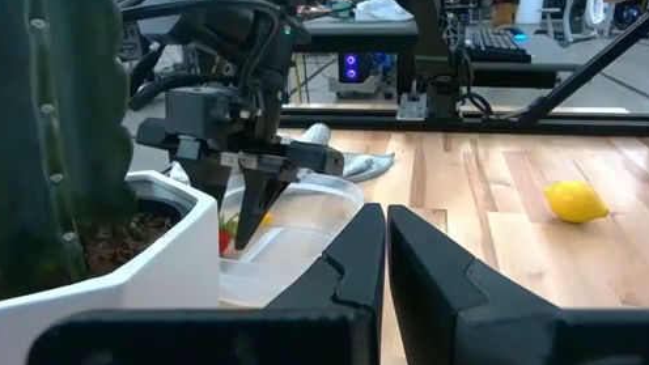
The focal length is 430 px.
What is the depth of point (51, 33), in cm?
17.6
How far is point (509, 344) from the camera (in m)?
0.042
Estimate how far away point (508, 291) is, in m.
0.062
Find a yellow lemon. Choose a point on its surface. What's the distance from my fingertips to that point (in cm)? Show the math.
Where the fingertips would meet: at (386, 222), depth ≈ 11.0 cm
Yellow lemon: at (573, 202), depth ≈ 46.9 cm
Ahead = object depth - fingertip depth = 46.9 - 11.0 = 35.9 cm
Right of the fingertips ≈ 24.3 cm
Down from the fingertips ≈ 4.1 cm
Straight-line distance = √(ahead² + right² + down²) = √(35.9² + 24.3² + 4.1²) = 43.5 cm
